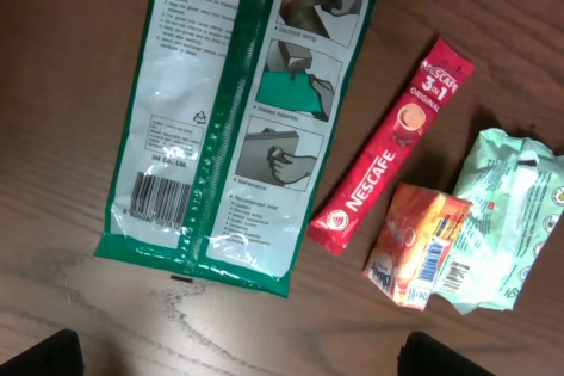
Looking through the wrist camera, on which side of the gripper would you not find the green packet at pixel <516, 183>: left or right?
left
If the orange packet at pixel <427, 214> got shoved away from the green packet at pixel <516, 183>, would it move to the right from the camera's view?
no
